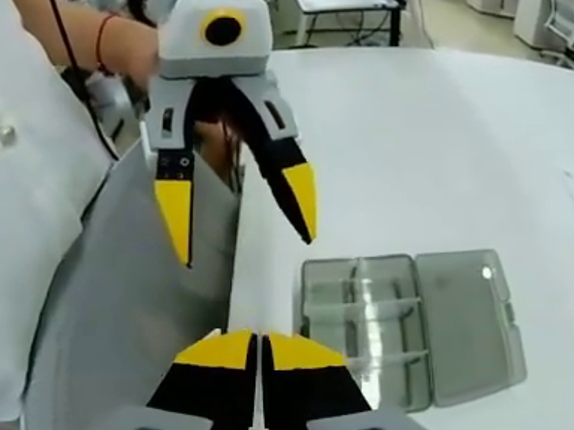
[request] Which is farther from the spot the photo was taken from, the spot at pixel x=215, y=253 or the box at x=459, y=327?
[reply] The spot at pixel x=215, y=253.
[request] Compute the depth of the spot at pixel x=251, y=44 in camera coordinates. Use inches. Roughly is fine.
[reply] Approx. 7 inches.
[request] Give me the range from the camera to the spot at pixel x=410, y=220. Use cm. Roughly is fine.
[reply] Approx. 40 centimetres.
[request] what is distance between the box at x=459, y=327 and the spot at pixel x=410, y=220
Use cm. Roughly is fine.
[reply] Approx. 16 centimetres.
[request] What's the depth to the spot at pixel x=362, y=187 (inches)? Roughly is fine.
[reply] Approx. 17 inches.
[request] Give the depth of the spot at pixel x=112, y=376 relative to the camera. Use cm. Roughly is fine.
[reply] Approx. 21 centimetres.
